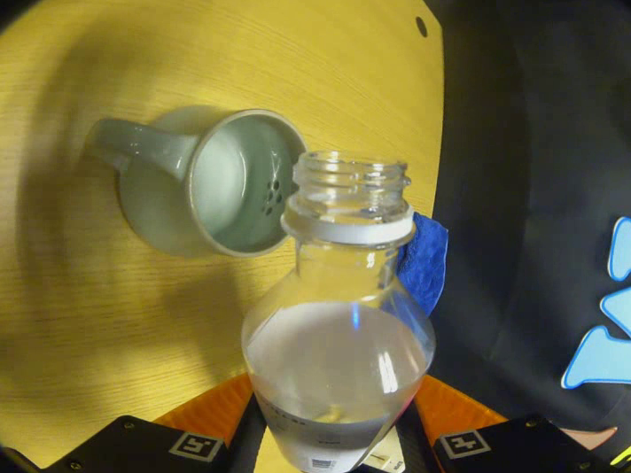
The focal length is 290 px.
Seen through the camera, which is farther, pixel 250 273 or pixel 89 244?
pixel 250 273

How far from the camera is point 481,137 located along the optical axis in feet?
1.29

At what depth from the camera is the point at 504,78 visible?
1.123ft

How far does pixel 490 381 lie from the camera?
1.237ft

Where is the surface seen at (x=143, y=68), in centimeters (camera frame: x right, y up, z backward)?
(-11.3, 12.4, -12.4)

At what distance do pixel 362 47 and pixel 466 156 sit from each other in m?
0.28

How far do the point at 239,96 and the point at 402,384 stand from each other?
22.0 cm

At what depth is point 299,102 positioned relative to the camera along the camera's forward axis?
0.22 m

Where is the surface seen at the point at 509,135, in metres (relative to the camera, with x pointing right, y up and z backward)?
(0.318, 0.196, -0.360)

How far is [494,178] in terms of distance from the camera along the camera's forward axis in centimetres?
38.6

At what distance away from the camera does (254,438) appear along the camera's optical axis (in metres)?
0.09

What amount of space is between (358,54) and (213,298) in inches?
12.62

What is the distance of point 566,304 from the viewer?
0.30 meters

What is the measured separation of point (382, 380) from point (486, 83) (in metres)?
0.55

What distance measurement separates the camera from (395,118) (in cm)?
33.2

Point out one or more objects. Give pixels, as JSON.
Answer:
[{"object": "open pale teapot", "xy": [211, 183]}]

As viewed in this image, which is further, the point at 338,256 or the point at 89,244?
the point at 89,244

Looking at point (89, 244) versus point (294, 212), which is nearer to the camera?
point (294, 212)
